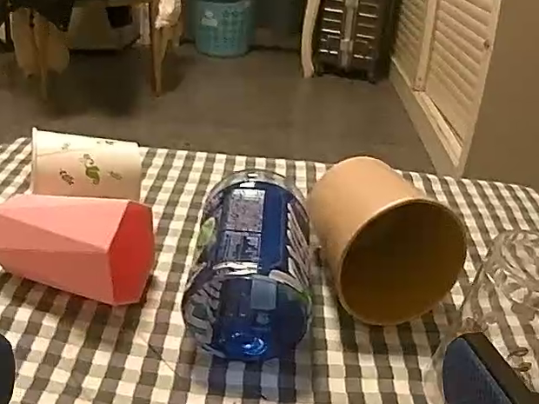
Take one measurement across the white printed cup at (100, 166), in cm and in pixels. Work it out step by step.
True span ≈ 8.3 cm
Edge pixels: (31, 161), (142, 169)
Span in the image = sqrt((142 - 31)^2 + (169 - 161)^2) = 111 px
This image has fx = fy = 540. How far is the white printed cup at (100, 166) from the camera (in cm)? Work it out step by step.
Distance from the camera = focal length * true span / span in the image = 540 * 8.3 / 111 = 40.4 cm
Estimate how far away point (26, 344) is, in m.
0.29
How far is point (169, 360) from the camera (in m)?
0.29
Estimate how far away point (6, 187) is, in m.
0.44
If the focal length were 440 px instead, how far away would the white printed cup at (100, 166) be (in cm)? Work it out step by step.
Distance from the camera = focal length * true span / span in the image = 440 * 8.3 / 111 = 32.9 cm
